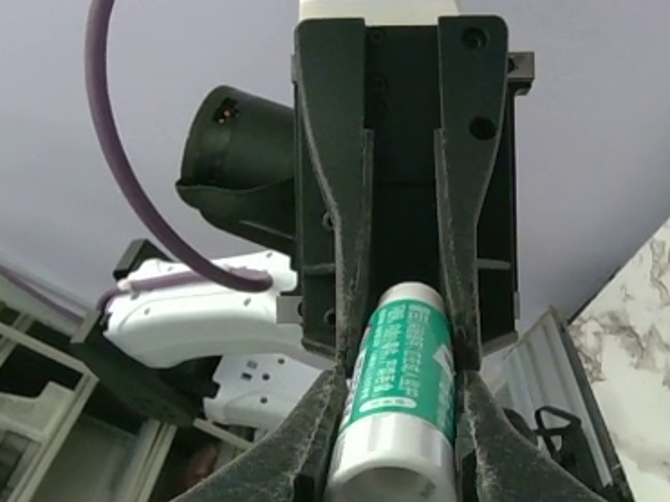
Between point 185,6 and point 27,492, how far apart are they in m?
2.21

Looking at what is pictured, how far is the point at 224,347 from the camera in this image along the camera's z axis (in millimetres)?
474

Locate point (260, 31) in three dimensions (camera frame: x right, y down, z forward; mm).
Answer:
(-67, -205, 693)

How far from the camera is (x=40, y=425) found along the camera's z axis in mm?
2647

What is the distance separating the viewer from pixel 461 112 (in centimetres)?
20.0

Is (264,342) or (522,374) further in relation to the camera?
(522,374)

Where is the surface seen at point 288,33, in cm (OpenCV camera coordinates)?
(-4.2, -20.4, 69.1)

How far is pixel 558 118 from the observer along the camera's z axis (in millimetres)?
716

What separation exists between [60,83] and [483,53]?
61.5 cm

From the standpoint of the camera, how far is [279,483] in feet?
0.28

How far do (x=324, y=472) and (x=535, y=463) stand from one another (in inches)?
1.15

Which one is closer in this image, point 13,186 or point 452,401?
point 452,401

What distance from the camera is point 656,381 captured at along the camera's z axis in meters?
0.59

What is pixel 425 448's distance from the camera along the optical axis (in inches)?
3.83

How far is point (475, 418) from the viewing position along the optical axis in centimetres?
10.7

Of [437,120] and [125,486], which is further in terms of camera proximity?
[125,486]

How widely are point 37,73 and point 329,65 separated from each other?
60.1 cm

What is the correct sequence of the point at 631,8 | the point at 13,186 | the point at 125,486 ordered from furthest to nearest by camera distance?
the point at 125,486
the point at 13,186
the point at 631,8

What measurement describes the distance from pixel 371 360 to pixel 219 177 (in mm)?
195

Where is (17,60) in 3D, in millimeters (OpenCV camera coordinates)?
(-297, -179, 727)

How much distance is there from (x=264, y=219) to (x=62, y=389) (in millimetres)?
2709

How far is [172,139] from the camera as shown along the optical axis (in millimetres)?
750

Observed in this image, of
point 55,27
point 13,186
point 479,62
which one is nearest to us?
point 479,62
